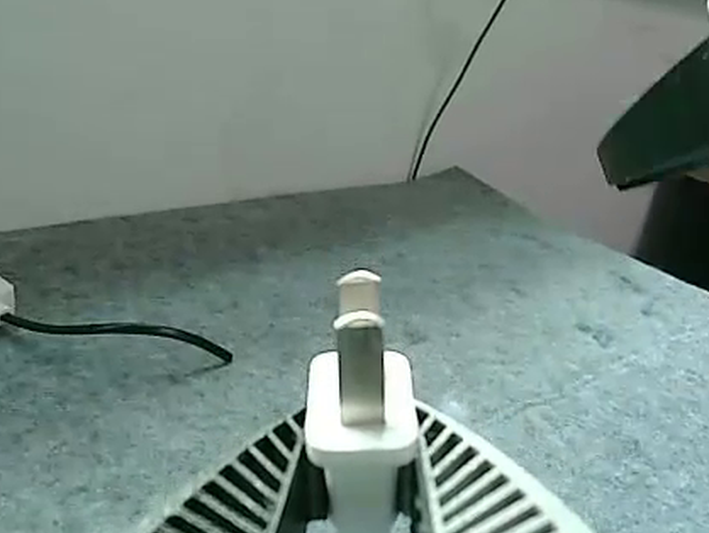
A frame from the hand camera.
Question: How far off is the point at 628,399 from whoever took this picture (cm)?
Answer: around 48.2cm

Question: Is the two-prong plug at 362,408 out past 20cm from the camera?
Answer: no

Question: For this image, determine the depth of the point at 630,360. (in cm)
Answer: around 53.8cm

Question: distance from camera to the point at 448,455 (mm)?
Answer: around 109mm

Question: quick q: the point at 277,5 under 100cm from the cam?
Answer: yes

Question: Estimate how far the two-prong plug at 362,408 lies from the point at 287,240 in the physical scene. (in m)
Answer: around 0.533m

